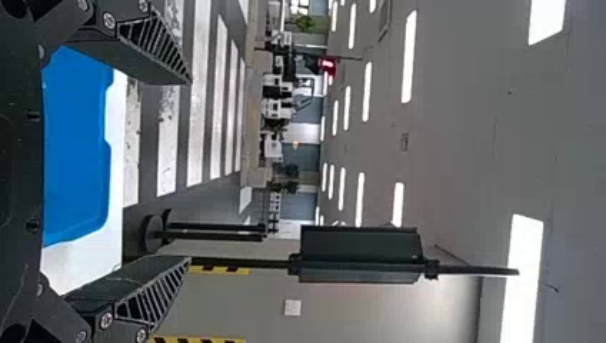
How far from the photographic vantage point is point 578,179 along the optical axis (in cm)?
169.1

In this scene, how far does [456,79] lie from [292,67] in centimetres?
557.2

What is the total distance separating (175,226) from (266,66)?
5135 mm

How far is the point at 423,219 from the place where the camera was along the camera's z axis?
3531 mm

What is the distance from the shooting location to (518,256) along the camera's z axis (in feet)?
6.763

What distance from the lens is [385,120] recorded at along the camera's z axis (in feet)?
16.751

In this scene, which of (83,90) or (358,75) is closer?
(83,90)

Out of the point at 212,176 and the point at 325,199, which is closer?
the point at 212,176

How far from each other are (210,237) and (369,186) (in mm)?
3917

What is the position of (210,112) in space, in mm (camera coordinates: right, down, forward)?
(-1159, -721, 3858)

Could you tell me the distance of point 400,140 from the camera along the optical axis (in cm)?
435.2

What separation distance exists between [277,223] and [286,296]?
6897 millimetres

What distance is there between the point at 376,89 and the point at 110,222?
5.668m

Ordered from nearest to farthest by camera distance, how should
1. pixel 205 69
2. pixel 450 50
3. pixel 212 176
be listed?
pixel 450 50
pixel 205 69
pixel 212 176

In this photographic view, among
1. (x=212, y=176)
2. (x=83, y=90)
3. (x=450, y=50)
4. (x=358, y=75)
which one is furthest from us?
(x=358, y=75)

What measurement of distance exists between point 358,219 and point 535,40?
4.660m

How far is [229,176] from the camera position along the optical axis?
5.057 metres

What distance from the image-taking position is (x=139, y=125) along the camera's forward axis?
2.108 m

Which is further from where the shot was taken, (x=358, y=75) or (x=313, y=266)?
(x=358, y=75)

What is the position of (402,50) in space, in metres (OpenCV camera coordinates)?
(1.444, -1.748, 4.512)

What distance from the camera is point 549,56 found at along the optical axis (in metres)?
1.938

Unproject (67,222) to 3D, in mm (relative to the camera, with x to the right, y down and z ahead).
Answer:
(-306, 68, 398)

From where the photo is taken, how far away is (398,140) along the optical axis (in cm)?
447.6
